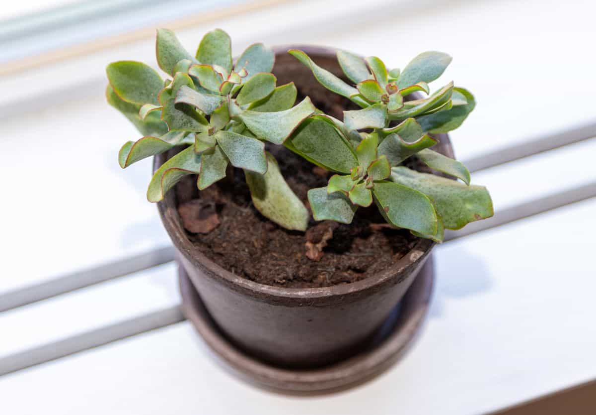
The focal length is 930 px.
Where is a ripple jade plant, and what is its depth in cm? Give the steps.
Position in the image: (324, 140)
Edges: (106, 92), (487, 193)
Size in pixels = sqrt((487 - 106)**2 + (193 - 92)**2) = 394 px
Physical size ~ 15.9 cm
Depth = focal length * physical size / size in pixels = 930 * 15.9 / 394 = 37.5 cm
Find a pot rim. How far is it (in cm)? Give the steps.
Position in the image: (279, 290)
Edges: (163, 219), (425, 257)
Size in pixels = sqrt((425 - 163)**2 + (257 - 219)**2) = 265 px
Physical size ~ 10.8 cm
Depth = focal length * physical size / size in pixels = 930 * 10.8 / 265 = 37.9 cm
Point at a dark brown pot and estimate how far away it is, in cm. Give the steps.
Position in the image: (297, 308)
Edges: (282, 51), (301, 366)
Size in pixels = sqrt((301 - 282)**2 + (366 - 51)**2) = 316 px
Physical size ~ 13.7 cm
Depth = focal length * physical size / size in pixels = 930 * 13.7 / 316 = 40.3 cm
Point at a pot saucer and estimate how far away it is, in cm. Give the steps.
Position in the image: (328, 374)
Edges: (214, 351), (414, 337)
Size in pixels = sqrt((414 - 214)**2 + (351 - 337)**2) = 200 px
Physical size ~ 9.8 cm
Depth = focal length * physical size / size in pixels = 930 * 9.8 / 200 = 45.6 cm
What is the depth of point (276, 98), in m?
0.392
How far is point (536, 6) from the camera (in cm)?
57.0
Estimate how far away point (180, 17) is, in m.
0.537
